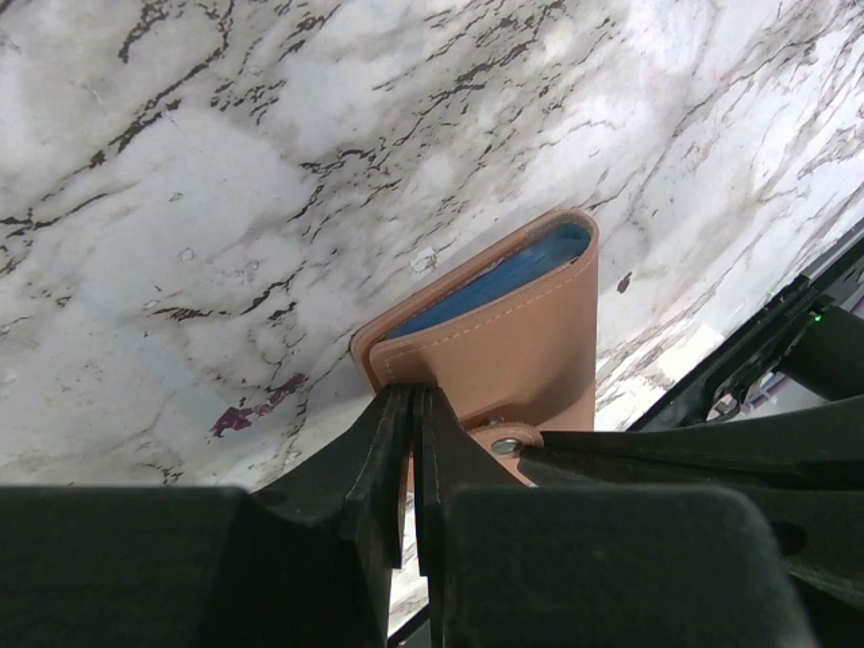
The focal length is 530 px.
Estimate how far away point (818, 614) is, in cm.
11.4
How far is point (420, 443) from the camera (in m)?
0.102
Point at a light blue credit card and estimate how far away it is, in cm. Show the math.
Pixel: (500, 276)
Edge pixels: (425, 329), (587, 230)
Apparent span = sqrt((587 - 425)**2 + (329 - 230)**2) = 190 px
Actual span ~ 5.4 cm
Distance = focal length * actual span / apparent span = 530 * 5.4 / 190 = 15.1 cm
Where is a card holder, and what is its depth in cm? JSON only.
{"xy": [519, 336], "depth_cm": 14.7}
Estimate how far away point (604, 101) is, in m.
0.141
